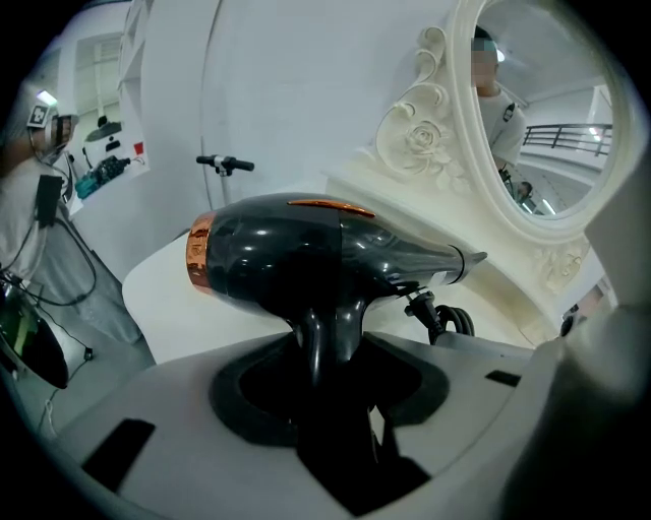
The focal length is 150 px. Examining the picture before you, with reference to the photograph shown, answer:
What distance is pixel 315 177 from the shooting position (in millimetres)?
368

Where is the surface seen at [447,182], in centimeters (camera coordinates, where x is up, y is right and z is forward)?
(14.8, 23.2, 23.4)

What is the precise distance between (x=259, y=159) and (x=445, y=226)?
50.9 cm

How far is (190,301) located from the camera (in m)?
0.151

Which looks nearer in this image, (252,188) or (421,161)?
(421,161)

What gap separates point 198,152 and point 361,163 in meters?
0.712

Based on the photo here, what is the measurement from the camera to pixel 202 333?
13.5cm

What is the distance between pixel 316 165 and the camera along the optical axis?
35.0 cm

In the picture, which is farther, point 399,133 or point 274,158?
point 274,158

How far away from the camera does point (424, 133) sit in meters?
0.193

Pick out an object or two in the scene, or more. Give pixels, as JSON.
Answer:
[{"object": "glossy hair dryer", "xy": [306, 255]}]

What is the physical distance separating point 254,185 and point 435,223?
52.4cm

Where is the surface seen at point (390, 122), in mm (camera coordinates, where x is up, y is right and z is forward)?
(250, 115, 213)

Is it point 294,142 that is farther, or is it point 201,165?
point 201,165

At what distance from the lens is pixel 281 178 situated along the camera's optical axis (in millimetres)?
412

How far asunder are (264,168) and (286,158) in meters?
0.089

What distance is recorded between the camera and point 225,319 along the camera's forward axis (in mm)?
149

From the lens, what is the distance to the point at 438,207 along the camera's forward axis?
0.254m
